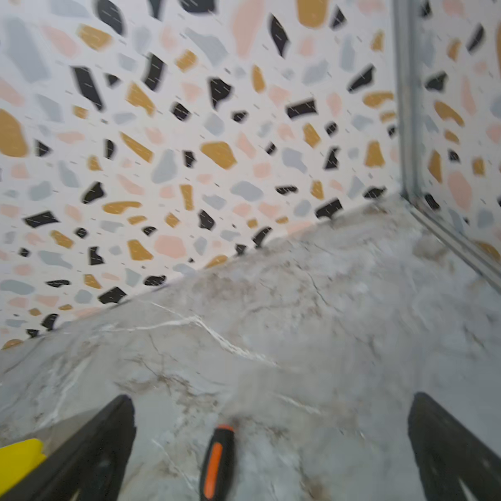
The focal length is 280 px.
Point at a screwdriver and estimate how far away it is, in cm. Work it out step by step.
Pixel: (218, 461)
Edge pixels: (203, 460), (233, 466)
Size in pixels = √((233 − 203)² + (466 − 460)²) = 31 px
True size ≈ 3.0 cm
Distance from the camera = focal length × true size / size in pixels = 280 × 3.0 / 31 = 27.1 cm
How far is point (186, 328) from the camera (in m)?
0.468
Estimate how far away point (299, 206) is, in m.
0.572
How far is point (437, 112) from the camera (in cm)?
45.0
